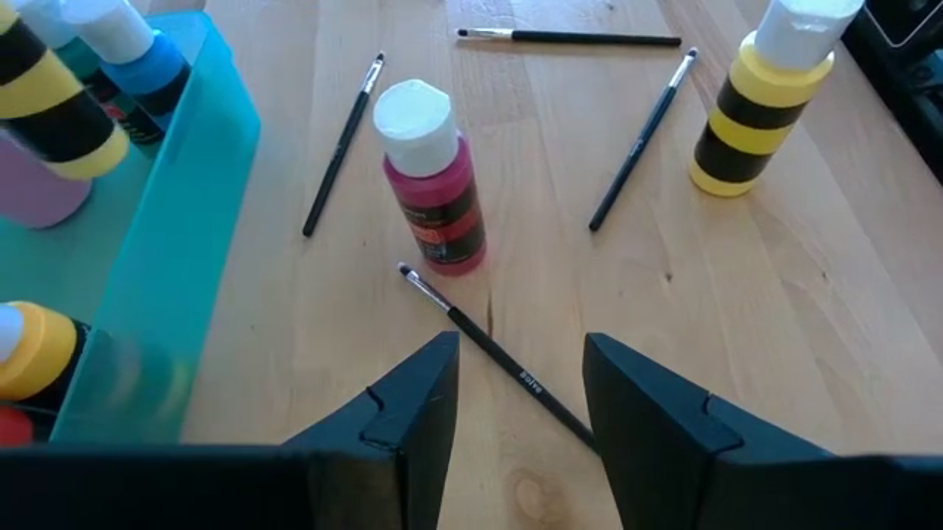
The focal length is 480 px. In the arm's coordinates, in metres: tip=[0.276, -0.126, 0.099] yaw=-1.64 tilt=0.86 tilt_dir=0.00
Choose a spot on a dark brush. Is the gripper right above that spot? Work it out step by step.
Dark brush: pixel (494, 354)
Where the gripper would land: (522, 438)
Offset right in the picture ~ -0.012 m
Offset up in the picture ~ 0.036 m
Picture right, in the arm's axes = (cos(yaw), sin(yaw)) = (cos(-1.64), sin(-1.64)) = (-0.069, -0.998)
Picture up, in the arm's axes = (-sin(yaw), cos(yaw)) = (0.998, -0.069)
Move = offset right * picture right + offset up * picture up = -0.012 * (-0.069, -0.998) + 0.036 * (0.998, -0.069) = (0.037, 0.009) m
New position = tip + move = (0.276, -0.126) + (0.037, 0.009) = (0.313, -0.117) m
Distance to move = sqrt(0.037**2 + 0.009**2) = 0.038 m
Lined up (within 0.02 m)? 0.038 >= 0.02, so no
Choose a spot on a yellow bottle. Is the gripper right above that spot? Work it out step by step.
Yellow bottle: pixel (752, 109)
Where the gripper would land: (522, 438)
Offset right in the picture ~ 0.100 m
Offset up in the picture ~ 0.114 m
Picture right, in the arm's axes = (cos(yaw), sin(yaw)) = (cos(-1.64), sin(-1.64)) = (-0.069, -0.998)
Picture up, in the arm's axes = (-sin(yaw), cos(yaw)) = (0.998, -0.069)
Move = offset right * picture right + offset up * picture up = 0.100 * (-0.069, -0.998) + 0.114 * (0.998, -0.069) = (0.107, -0.108) m
New position = tip + move = (0.276, -0.126) + (0.107, -0.108) = (0.383, -0.234) m
Distance to move = sqrt(0.107**2 + (-0.108)**2) = 0.152 m
Lined up (within 0.02 m)? 0.152 >= 0.02, so no
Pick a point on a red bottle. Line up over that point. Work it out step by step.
Red bottle: pixel (435, 186)
Where the gripper would land: (522, 438)
Offset right in the picture ~ -0.028 m
Offset up in the picture ~ 0.076 m
Picture right, in the arm's axes = (cos(yaw), sin(yaw)) = (cos(-1.64), sin(-1.64)) = (-0.069, -0.998)
Picture up, in the arm's axes = (-sin(yaw), cos(yaw)) = (0.998, -0.069)
Move = offset right * picture right + offset up * picture up = -0.028 * (-0.069, -0.998) + 0.076 * (0.998, -0.069) = (0.078, 0.023) m
New position = tip + move = (0.276, -0.126) + (0.078, 0.023) = (0.354, -0.103) m
Distance to move = sqrt(0.078**2 + 0.023**2) = 0.081 m
Lined up before moving (within 0.02 m)? 0.081 >= 0.02, so no
